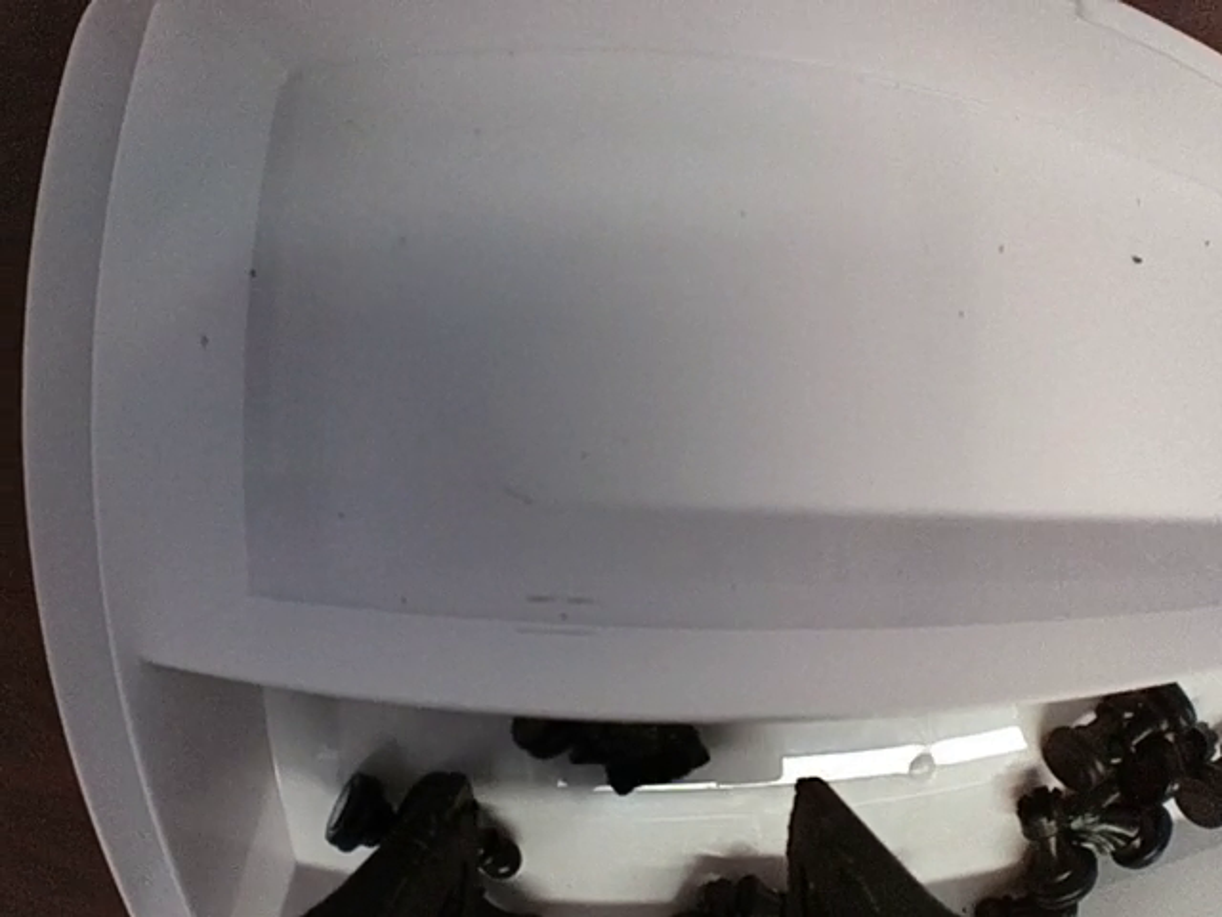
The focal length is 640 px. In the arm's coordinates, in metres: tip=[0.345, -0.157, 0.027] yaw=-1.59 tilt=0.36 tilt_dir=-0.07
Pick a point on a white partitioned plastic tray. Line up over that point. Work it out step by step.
White partitioned plastic tray: at (732, 367)
Spot straight below the gripper: (633, 792)
Offset right in the image ≈ 0.015 m
Offset up in the image ≈ 0.071 m
Image right, in the arm's axes = (cos(yaw), sin(yaw)) = (cos(-1.59), sin(-1.59)) = (-0.019, -1.000)
Image up, in the arm's axes = (-sin(yaw), cos(yaw)) = (1.000, -0.019)
Move = offset right * image right + offset up * image up = 0.015 * (-0.019, -1.000) + 0.071 * (1.000, -0.019) = (0.071, -0.016) m
Target = tip + move = (0.345, -0.157) + (0.071, -0.016) = (0.416, -0.173) m
Length of the move = sqrt(0.071^2 + (-0.016)^2) = 0.073 m
Lined up before moving (within 0.02 m)? 0.073 >= 0.02, so no
